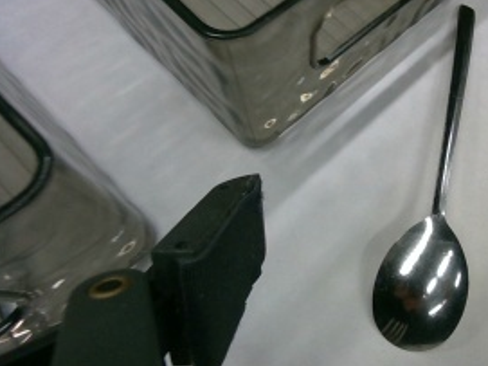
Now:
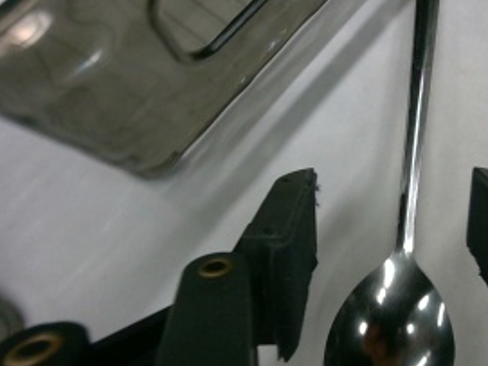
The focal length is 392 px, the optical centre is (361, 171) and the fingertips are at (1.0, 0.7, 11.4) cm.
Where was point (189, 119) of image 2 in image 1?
[295, 107]
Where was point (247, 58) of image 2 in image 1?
[341, 71]
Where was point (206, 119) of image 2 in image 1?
[302, 110]
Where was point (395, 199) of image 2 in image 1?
[432, 181]
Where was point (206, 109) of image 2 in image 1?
[305, 102]
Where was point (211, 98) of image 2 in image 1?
[311, 95]
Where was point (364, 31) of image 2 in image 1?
[415, 68]
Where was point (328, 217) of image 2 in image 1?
[381, 192]
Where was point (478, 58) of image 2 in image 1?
out of view
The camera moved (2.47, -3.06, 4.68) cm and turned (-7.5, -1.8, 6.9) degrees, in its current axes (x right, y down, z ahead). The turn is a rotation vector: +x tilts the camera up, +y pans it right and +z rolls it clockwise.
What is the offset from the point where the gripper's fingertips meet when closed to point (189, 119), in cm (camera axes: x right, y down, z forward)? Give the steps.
In image 1: (295, 107)
Lens distortion: small
With the camera's turn undone = (295, 107) rotated by (7.5, 1.8, -6.9) degrees = (295, 61)
Disparity in x = 295 - 189 = 106 px
Pixels from centre = 295 - 361 = -66 px
Depth = (focal length * move right - pixels from centre * move ahead) / disparity = (392 * 2.47 - (-66) * 4.68) / 106 = (968.24 - (-308.88)) / 106 = 1277.12 / 106 = 12.0 cm
Right of the camera = (x - centre x) * depth / focal length = (189 - 361) * 12.0 / 392 = -5.3 cm
Down from the camera = (y - centre y) * depth / focal length = (119 - 171) * 12.0 / 392 = -1.6 cm
Offset = (right, down, depth) - fingertips = (-5.3, -1.6, 12.0) - (1.0, 0.7, 11.4) = (-6.3, -2.3, 0.6) cm
Is that point where the fingertips would close? no
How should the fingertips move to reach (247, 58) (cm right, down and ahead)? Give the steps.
In image 1: (341, 71)
Lens distortion: small
With the camera's turn undone = (341, 71) rotated by (7.5, 1.8, -6.9) degrees = (337, 17)
Disparity in x = 337 - 247 = 90 px
Pixels from centre = 337 - 361 = -24 px
Depth = (focal length * move right - pixels from centre * move ahead) / disparity = (392 * 2.47 - (-24) * 4.68) / 90 = (968.24 - (-112.32)) / 90 = 1080.56 / 90 = 12.0 cm
Right of the camera = (x - centre x) * depth / focal length = (247 - 361) * 12.0 / 392 = -3.5 cm
Down from the camera = (y - centre y) * depth / focal length = (58 - 171) * 12.0 / 392 = -3.5 cm
Offset = (right, down, depth) - fingertips = (-3.5, -3.5, 12.0) - (1.0, 0.7, 11.4) = (-4.5, -4.2, 0.6) cm
Is that point where the fingertips would close? no
